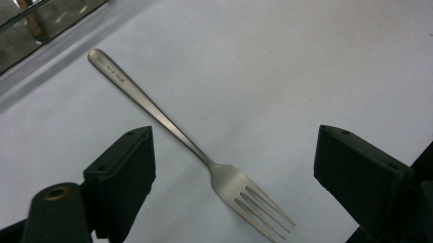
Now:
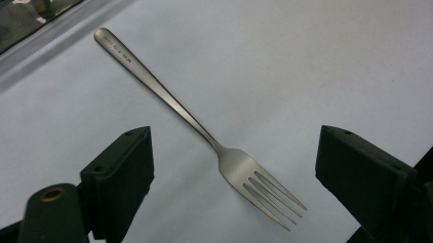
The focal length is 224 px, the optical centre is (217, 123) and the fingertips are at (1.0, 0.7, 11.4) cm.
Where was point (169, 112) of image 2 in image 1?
[162, 130]
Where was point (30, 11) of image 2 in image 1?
[25, 35]
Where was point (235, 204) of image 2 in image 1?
[227, 219]
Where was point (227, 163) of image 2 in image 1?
[219, 179]
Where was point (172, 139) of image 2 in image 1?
[166, 156]
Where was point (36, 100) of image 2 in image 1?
[32, 121]
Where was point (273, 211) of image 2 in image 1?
[263, 226]
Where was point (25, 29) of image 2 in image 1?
[20, 52]
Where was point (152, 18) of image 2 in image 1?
[144, 38]
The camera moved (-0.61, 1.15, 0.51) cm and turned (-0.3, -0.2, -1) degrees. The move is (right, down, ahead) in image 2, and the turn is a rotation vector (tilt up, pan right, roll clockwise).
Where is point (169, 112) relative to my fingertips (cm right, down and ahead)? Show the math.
Match in image 1: (162, 130)
Lens distortion: small
With the camera's turn undone = (162, 130) rotated by (0.3, 0.2, 1) degrees = (163, 128)
Disparity in y = 128 − 112 = 16 px
Pixels from centre = 128 − 123 = 5 px
Depth = (focal length × move down − pixels from centre × move ahead) / disparity = (224 × 1.15 − 5 × 0.51) / 16 = (257.6 − 2.55) / 16 = 255.05 / 16 = 15.9 cm
Right of the camera = (x − centre x) × depth / focal length = (169 − 217) × 15.9 / 224 = -3.4 cm
Down from the camera = (y − centre y) × depth / focal length = (112 − 123) × 15.9 / 224 = -0.8 cm
From the fingertips = (right, down, depth) − fingertips = (-3.4, -0.8, 15.9) − (1.0, 0.7, 11.4) = (-4.4, -1.5, 4.5) cm
Is that point where the fingertips would close? no
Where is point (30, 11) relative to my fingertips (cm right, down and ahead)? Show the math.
Match in image 1: (25, 35)
Lens distortion: small
With the camera's turn undone = (25, 35) rotated by (0.3, 0.2, 1) degrees = (28, 31)
Disparity in y = 31 − 11 = 20 px
Pixels from centre = 31 − 123 = -92 px
Depth = (focal length × move down − pixels from centre × move ahead) / disparity = (224 × 1.15 − (-92) × 0.51) / 20 = (257.6 − (-46.92)) / 20 = 304.52 / 20 = 15.2 cm
Right of the camera ≈ -12.9 cm
Down from the camera ≈ -7.7 cm
From the fingertips = (right, down, depth) − fingertips = (-12.9, -7.7, 15.2) − (1.0, 0.7, 11.4) = (-13.9, -8.4, 3.8) cm
Is that point where the fingertips would close? no
